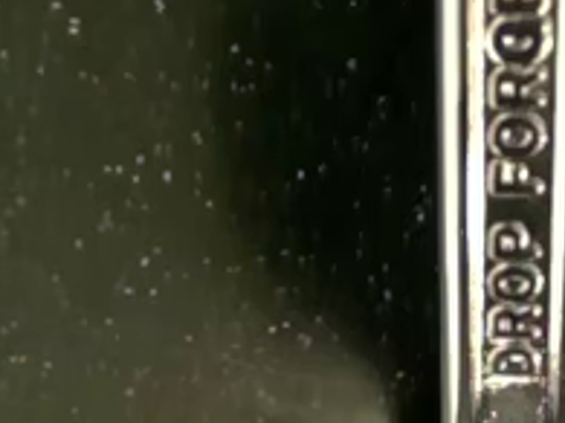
Operator: Is the camera more than 20 cm away from the surface at <42, 311>? (Y/N)
Robot: N
Operator: Checking: how far is the surface at <4, 270> from my camera right now? (in centimetres)
Robot: 9.1 cm or so.
Operator: Distance of the surface at <143, 265> from camera < 19 cm? (Y/N)
Robot: Y
Operator: how far apart the surface at <268, 212> and the surface at <126, 102>
(in centimetres)
Robot: approx 1.5 cm
